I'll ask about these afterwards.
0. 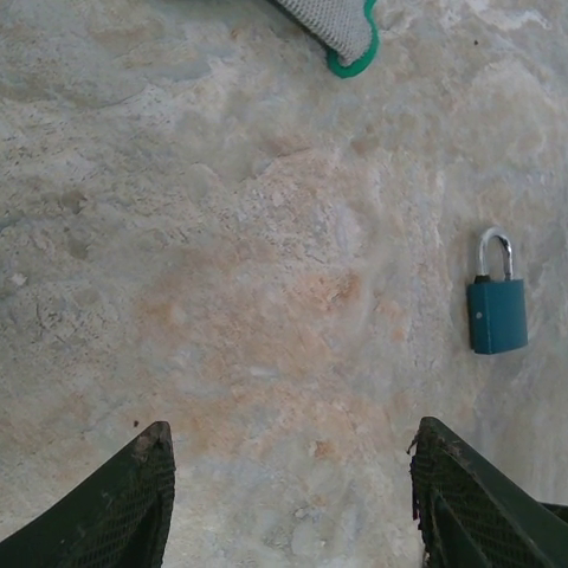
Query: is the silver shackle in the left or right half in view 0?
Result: Right
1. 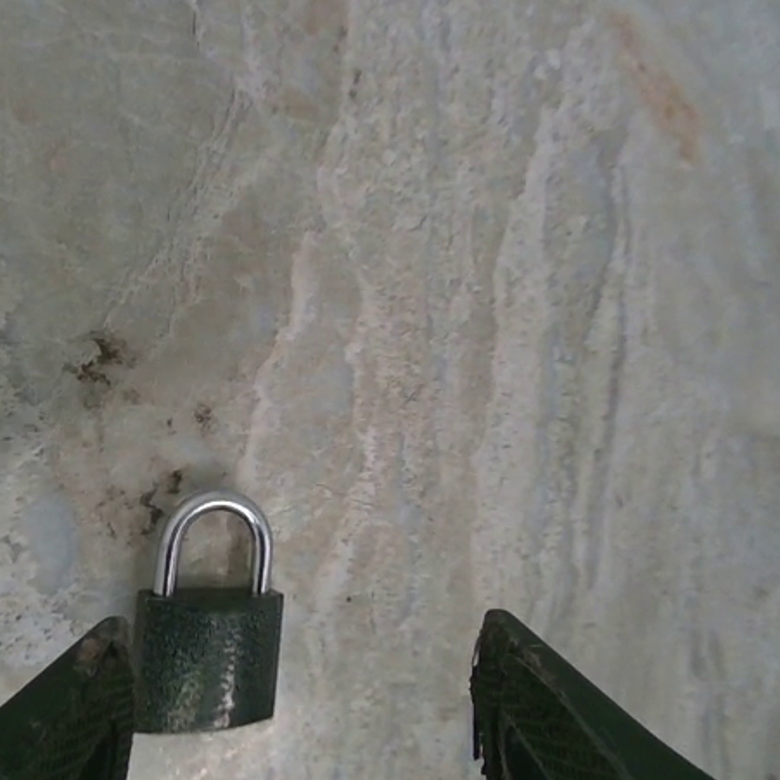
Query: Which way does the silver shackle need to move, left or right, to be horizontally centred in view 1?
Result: Right
